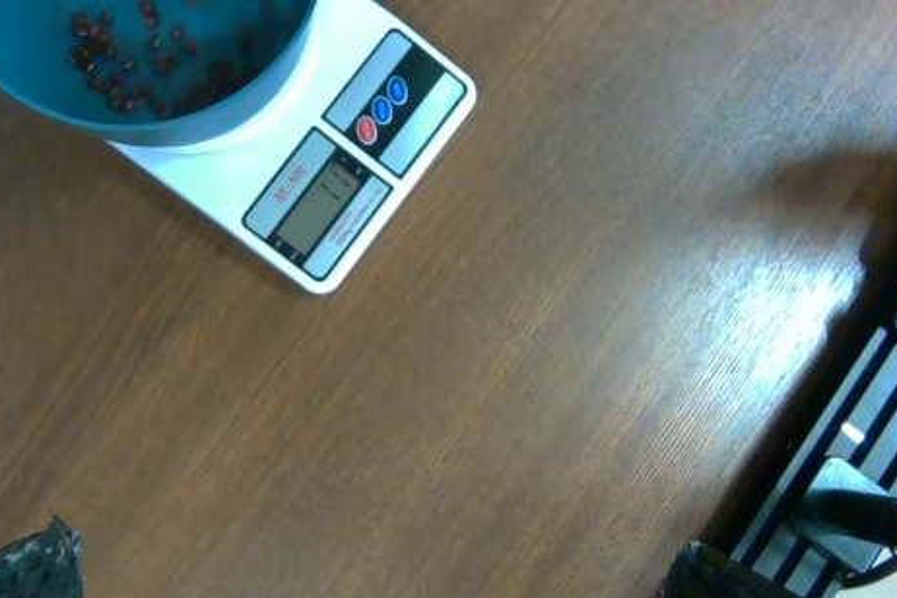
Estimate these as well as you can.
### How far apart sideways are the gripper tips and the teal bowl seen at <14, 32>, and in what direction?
Around 17.5 centimetres left.

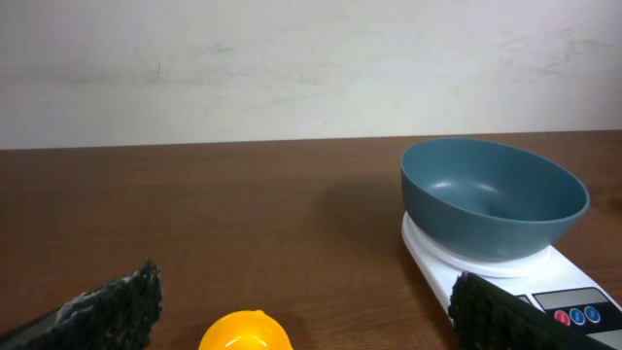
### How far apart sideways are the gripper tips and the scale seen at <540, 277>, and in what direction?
Around 22.1 centimetres right.

